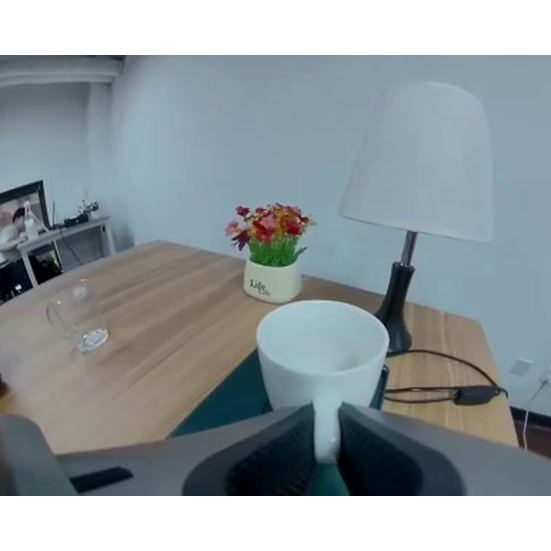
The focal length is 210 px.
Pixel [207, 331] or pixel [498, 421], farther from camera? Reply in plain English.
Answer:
It would be pixel [207, 331].
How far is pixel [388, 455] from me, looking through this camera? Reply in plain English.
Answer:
Looks like 5 cm.
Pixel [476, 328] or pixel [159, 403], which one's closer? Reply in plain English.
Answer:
Pixel [159, 403] is nearer the lens.
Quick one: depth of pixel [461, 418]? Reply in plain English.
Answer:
It's 17 cm away.
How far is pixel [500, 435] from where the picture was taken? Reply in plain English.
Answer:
It's 13 cm away.
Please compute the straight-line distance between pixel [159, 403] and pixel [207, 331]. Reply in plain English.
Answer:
Just about 15 cm.
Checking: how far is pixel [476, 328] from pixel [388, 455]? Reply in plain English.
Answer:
About 48 cm apart.
